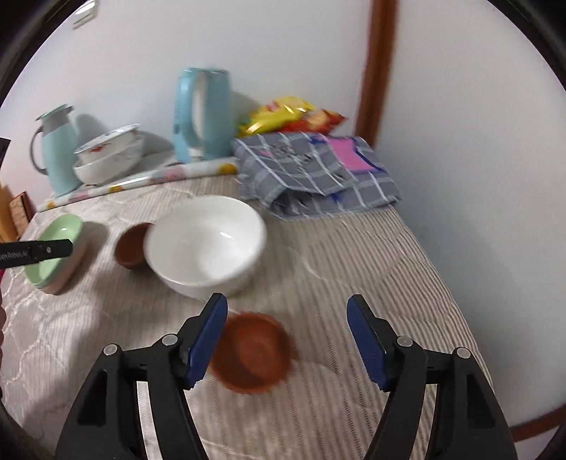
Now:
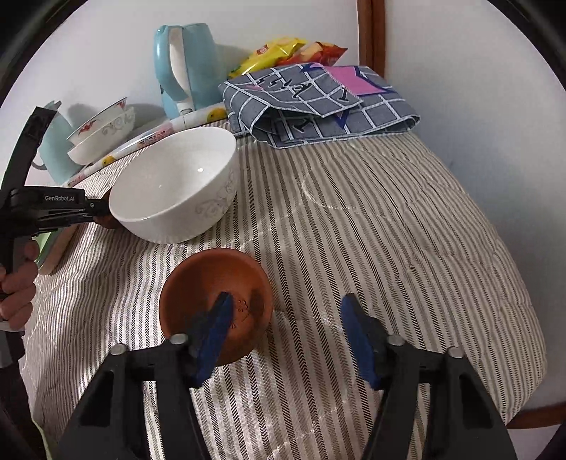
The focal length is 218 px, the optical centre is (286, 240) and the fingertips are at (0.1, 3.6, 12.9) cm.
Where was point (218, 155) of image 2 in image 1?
[244, 234]
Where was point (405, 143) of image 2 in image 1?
[386, 220]
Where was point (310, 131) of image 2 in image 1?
[310, 205]
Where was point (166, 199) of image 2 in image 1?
[201, 266]
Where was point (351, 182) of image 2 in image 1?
[340, 257]
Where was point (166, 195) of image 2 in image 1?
[200, 261]
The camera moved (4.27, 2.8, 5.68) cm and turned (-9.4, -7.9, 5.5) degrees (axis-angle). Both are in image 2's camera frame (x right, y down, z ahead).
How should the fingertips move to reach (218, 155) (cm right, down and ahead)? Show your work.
Match in image 1: (244, 234)
Lens distortion: too large to triangulate
Depth by eye ≈ 18.0 cm
Right of the camera ≈ -6.2 cm
Down from the camera ≈ -7.7 cm
From the fingertips = (right, down, depth) - fingertips = (-6.2, -7.7, 18.0) - (0.1, 3.6, 12.9) = (-6.3, -11.3, 5.1) cm
Would closing now pinch that exact spot? no
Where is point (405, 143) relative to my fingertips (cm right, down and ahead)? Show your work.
Match in image 1: (386, 220)
Lens distortion: too large to triangulate
Depth by eye ≈ 24.8 cm
Right of the camera ≈ 16.4 cm
Down from the camera ≈ -13.5 cm
From the fingertips = (right, down, depth) - fingertips = (16.4, -13.5, 24.8) - (0.1, 3.6, 12.9) = (16.3, -17.1, 11.9) cm
Would closing now pinch that exact spot? no
